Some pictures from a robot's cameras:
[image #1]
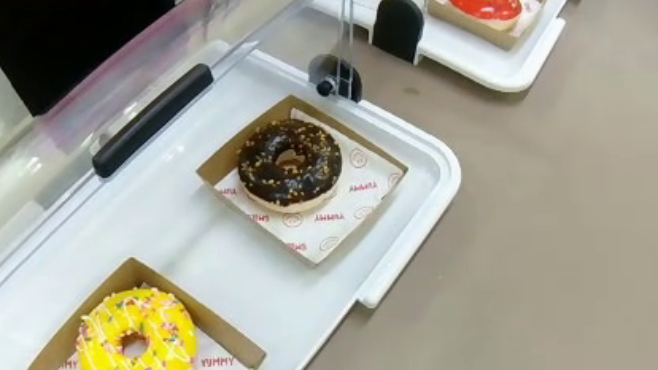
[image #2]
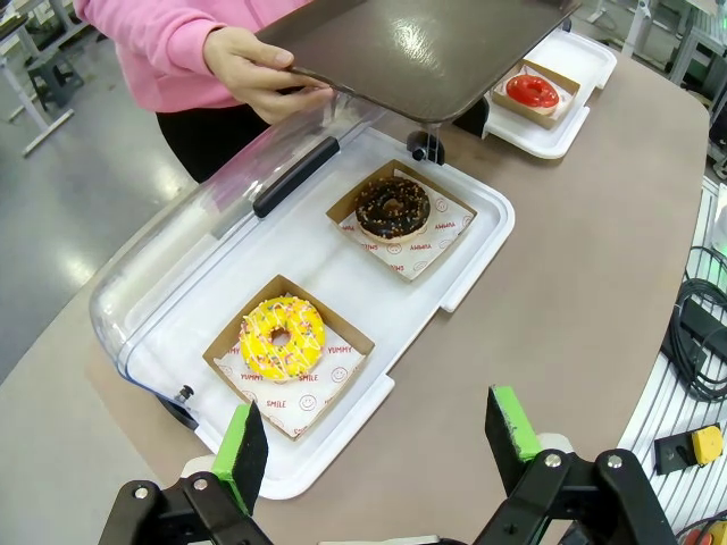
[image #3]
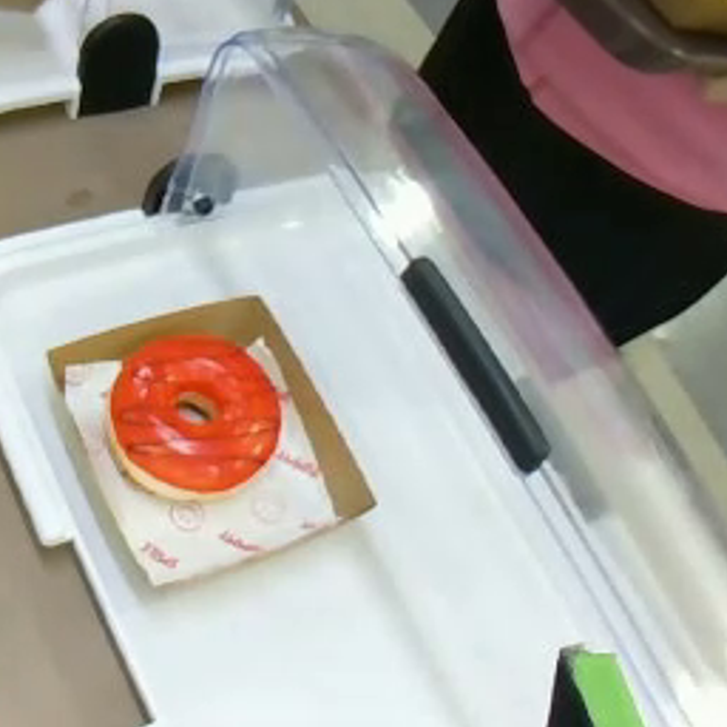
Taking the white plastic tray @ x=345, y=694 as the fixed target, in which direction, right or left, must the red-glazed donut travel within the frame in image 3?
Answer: right
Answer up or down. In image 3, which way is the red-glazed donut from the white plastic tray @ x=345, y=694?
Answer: up
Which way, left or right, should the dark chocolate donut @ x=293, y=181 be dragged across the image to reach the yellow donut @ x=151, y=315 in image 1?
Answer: left
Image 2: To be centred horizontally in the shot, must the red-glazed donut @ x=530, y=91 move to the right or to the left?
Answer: left
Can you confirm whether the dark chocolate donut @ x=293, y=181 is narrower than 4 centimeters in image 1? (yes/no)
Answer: no
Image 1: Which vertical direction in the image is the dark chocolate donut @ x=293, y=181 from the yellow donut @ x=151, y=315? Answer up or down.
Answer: up
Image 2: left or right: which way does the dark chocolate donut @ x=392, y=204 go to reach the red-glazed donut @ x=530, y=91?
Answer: right
